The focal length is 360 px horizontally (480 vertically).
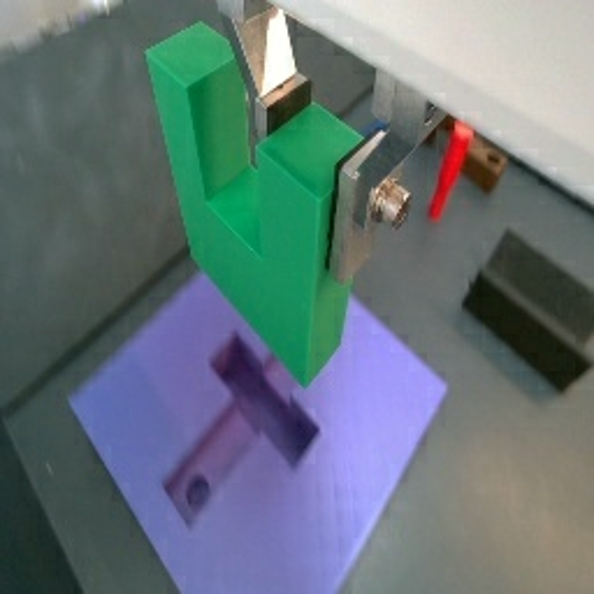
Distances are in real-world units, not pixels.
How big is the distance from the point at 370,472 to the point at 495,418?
16.4cm

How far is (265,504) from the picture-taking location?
0.271m

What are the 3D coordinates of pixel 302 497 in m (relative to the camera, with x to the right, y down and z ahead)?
(0.010, 0.113, 0.274)

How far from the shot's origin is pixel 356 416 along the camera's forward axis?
303 mm

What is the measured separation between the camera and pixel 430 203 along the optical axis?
0.494 meters

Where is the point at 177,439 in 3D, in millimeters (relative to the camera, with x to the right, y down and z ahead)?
(-90, 84, 291)

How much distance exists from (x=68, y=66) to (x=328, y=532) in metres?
0.406

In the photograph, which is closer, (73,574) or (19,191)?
(73,574)

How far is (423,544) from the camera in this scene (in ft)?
1.020

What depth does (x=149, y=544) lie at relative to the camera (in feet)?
1.002

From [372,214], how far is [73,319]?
1.191ft

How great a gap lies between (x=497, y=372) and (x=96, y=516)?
0.406 meters

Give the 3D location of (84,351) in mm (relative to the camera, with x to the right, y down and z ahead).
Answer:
(-218, 41, 383)

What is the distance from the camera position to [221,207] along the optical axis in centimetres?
17.9

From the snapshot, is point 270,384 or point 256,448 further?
point 270,384

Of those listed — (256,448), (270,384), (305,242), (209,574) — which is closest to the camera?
(305,242)

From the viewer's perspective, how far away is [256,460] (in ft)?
0.938

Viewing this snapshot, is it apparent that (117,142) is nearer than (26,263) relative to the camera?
No

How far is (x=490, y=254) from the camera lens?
1.432 ft

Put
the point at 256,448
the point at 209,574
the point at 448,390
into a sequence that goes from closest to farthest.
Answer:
the point at 209,574, the point at 256,448, the point at 448,390

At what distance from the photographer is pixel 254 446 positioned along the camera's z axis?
0.952ft

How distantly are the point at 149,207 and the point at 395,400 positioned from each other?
1.003 feet

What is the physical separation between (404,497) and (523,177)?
0.406m
